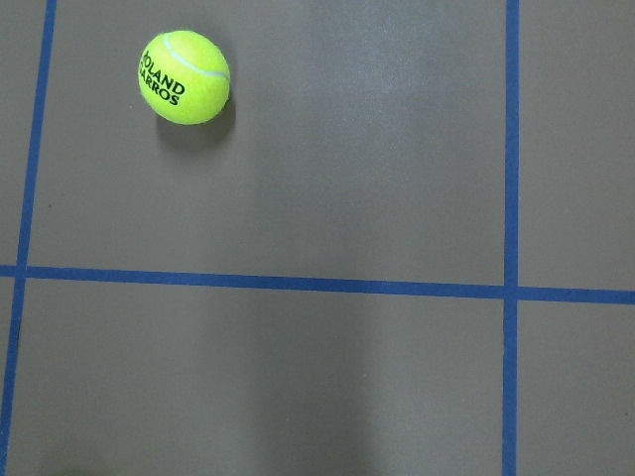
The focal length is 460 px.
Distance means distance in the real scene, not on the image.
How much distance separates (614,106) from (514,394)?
235mm

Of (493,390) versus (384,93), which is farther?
(384,93)

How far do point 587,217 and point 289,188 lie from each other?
0.23 metres

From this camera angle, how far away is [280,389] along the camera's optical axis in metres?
0.36

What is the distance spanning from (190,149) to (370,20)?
186 millimetres

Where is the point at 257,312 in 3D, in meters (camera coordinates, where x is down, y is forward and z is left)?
(0.062, 0.370, 0.049)

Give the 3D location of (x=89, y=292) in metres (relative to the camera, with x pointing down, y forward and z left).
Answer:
(0.047, 0.386, 0.192)

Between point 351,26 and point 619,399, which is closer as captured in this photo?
point 619,399

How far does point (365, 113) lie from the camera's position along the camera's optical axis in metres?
0.38

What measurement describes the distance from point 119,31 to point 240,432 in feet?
1.18

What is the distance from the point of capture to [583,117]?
35.6 cm

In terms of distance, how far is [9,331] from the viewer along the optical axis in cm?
39.0

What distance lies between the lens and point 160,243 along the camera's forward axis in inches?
15.10

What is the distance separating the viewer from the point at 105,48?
0.41 m

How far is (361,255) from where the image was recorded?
0.36 m

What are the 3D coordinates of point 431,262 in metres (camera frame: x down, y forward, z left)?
(0.020, 0.359, -0.089)

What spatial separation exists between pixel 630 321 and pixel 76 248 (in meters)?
0.45

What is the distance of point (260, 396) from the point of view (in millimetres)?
364

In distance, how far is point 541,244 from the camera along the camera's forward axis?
0.35 meters

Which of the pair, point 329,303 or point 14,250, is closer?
point 329,303

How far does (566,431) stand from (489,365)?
0.233ft
